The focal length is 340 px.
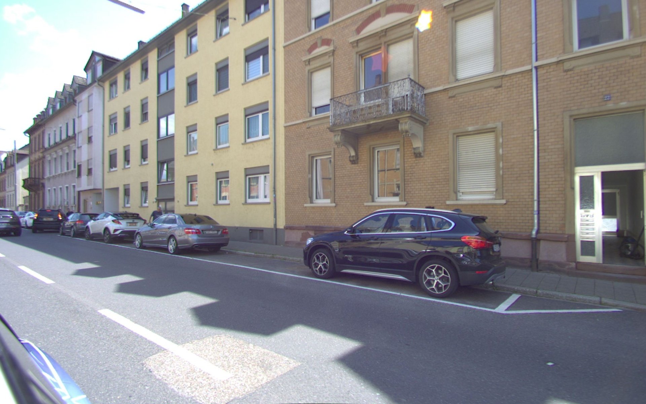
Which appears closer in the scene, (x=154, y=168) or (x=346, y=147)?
(x=346, y=147)

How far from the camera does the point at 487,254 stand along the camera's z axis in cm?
557

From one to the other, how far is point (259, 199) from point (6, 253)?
936 centimetres

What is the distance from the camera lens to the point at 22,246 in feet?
48.9

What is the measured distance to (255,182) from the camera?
15.9 meters

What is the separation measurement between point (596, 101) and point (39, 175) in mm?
54150

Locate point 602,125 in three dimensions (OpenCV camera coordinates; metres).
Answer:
(6.39, -1.65, 7.55)

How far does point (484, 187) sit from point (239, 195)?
34.9ft

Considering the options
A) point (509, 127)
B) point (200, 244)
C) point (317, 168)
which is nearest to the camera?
point (509, 127)

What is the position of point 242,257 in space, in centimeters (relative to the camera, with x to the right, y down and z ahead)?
(-272, 200, 1217)

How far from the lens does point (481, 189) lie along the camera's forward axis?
9.19m

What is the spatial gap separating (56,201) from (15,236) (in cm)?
2160

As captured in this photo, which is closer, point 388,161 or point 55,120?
point 388,161

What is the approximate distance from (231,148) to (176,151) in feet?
17.3

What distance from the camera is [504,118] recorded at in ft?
28.7

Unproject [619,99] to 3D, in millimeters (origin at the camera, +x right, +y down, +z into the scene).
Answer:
(6490, -2111, 7230)

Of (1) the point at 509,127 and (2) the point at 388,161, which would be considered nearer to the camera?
(1) the point at 509,127

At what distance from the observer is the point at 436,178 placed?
9842 millimetres

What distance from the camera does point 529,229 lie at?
27.3 ft

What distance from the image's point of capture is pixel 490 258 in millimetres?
5585

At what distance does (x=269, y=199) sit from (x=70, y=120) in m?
30.4

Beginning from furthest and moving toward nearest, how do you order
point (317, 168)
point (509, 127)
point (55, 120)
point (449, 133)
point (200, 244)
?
point (55, 120) → point (317, 168) → point (200, 244) → point (449, 133) → point (509, 127)

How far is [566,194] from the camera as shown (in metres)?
7.79
